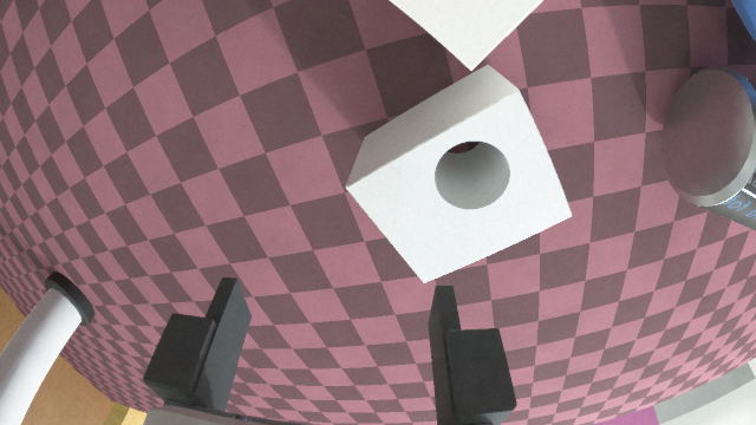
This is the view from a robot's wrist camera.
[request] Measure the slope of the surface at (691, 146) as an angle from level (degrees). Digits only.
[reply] 90
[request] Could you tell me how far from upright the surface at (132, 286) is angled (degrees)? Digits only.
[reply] 90
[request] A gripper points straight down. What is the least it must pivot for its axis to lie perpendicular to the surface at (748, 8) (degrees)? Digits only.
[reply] 72
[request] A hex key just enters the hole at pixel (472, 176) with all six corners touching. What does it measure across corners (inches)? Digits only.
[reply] 1
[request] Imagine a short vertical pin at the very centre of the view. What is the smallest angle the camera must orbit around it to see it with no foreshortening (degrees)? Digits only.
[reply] 56
